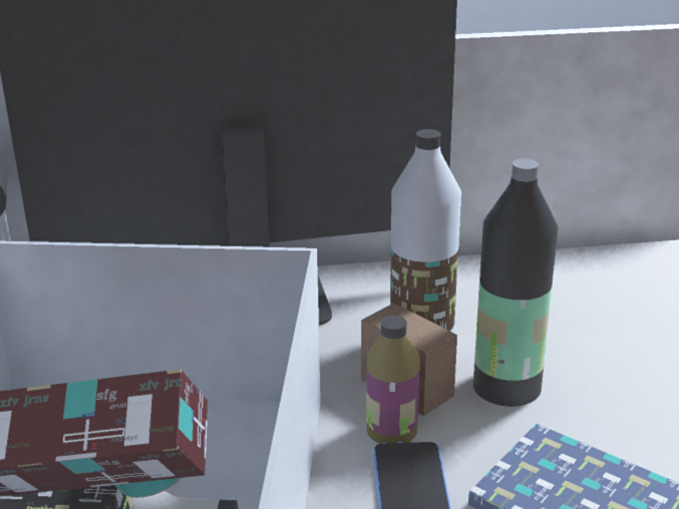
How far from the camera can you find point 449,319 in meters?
1.34

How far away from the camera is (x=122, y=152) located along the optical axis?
135.2cm

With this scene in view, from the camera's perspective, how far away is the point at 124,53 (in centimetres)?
129.2

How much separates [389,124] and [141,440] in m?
0.70

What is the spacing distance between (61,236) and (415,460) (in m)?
0.58

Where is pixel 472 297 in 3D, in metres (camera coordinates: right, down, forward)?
(0.199, 0.064, 1.511)

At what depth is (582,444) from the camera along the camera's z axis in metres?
1.17

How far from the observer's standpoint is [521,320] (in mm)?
1211

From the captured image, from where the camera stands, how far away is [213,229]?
1.43 m

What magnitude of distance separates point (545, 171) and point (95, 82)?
27.82 inches

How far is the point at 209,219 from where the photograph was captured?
4.664 ft

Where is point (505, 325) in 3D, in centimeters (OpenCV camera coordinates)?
(20.0, 8.5, 121.7)

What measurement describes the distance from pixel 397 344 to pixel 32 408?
43.3 centimetres

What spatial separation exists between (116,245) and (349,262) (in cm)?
51.7

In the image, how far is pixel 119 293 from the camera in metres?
1.22

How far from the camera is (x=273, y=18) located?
4.294 ft

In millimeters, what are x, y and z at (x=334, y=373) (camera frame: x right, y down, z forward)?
(-7, 157, 1340)
